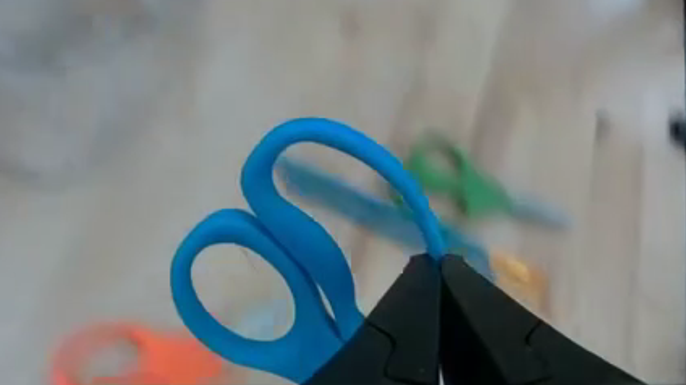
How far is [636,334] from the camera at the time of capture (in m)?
0.313

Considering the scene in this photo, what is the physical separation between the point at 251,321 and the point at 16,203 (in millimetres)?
109

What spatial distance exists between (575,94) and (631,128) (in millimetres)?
56

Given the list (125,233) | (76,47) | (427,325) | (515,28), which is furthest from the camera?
(515,28)

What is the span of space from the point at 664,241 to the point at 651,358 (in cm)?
8.9

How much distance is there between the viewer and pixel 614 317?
312 mm

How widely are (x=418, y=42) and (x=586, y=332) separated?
0.210 m

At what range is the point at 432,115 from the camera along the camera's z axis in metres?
0.325

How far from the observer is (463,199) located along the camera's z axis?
303 millimetres

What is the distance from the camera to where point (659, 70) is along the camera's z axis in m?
0.438

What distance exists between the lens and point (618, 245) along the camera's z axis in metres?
0.338

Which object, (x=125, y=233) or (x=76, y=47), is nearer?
(x=125, y=233)

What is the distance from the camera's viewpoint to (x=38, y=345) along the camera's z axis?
20.9 centimetres

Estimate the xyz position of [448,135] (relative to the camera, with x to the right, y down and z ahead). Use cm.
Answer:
(6.6, -3.6, 32.2)

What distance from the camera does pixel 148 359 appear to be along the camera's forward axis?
0.218 m

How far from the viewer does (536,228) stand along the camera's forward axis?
0.318 metres

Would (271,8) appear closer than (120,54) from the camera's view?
No

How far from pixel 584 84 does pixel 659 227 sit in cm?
12.0

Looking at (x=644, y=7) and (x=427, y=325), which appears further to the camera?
(x=644, y=7)

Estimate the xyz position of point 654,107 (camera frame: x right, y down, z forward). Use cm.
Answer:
(25.9, -7.1, 41.4)

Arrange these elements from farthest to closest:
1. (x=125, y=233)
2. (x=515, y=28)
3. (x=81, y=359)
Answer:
(x=515, y=28) → (x=125, y=233) → (x=81, y=359)

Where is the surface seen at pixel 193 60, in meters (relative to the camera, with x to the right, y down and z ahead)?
(-0.079, -0.070, 0.282)

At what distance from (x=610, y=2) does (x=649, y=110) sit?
0.115m
